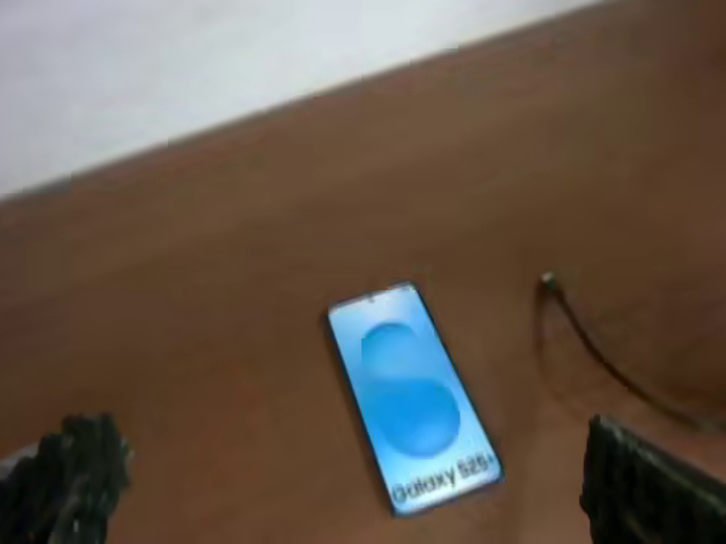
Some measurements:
1. Based on this photo, what's the distance between point 424,180 and the phone at 415,396?
a. 8.6 inches
b. 16.7 inches
c. 4.4 inches
a.
2. In this image, which is closer: point 250,322 or the phone at 415,396?
a. the phone at 415,396
b. point 250,322
a.
3. Report the point-to-point distance between point 147,476 and point 394,248.
a. 10.0 inches
b. 6.5 inches
a.
4. which of point 147,476 and point 424,180 does the camera see from farther away
a. point 424,180
b. point 147,476
a.
5. depth from camera for point 720,321
a. 14.3 inches
b. 3.6 inches
c. 7.2 inches
a.
6. Point 239,295 to point 250,322, how far?
a. 0.5 inches
b. 1.2 inches
c. 0.3 inches
b.
7. Work out how far point 702,24 is from point 720,321.
a. 56.7 inches
b. 16.8 inches
c. 30.9 inches
b.
8. How much distance separates the camera from point 702,24?
a. 23.1 inches
b. 37.5 inches
a.
